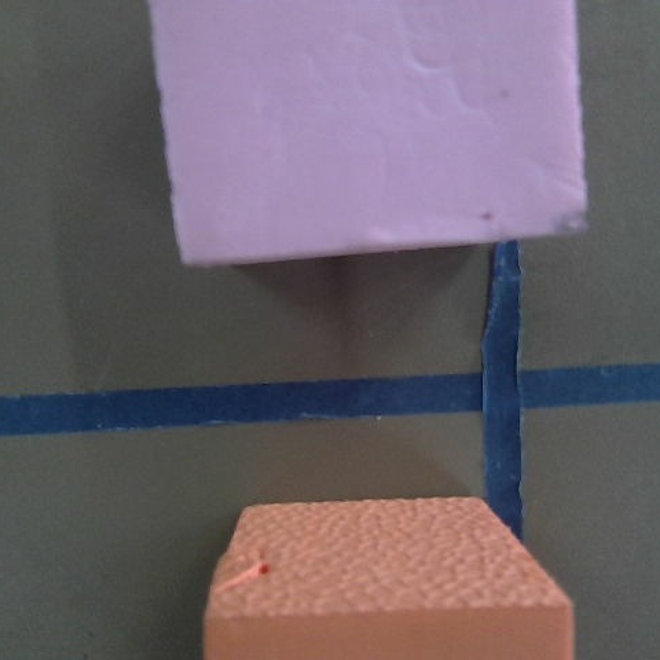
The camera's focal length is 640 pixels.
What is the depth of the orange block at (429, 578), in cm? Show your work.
True size ~ 5.9 cm
Opposite edges: (213, 578), (550, 578)
Apparent size = 550 - 213 = 337 px
Distance from the camera = focal length * true size / apparent size = 640 * 5.9 / 337 = 11.2 cm
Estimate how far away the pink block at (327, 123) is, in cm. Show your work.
True size ~ 6.2 cm
Opposite edges: (166, 133), (579, 109)
Apparent size = sqrt((579 - 166)**2 + (133 - 109)**2) = 414 px
Distance from the camera = focal length * true size / apparent size = 640 * 6.2 / 414 = 9.6 cm
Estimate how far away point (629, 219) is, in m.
0.158
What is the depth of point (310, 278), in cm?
15.6
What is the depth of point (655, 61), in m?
0.155
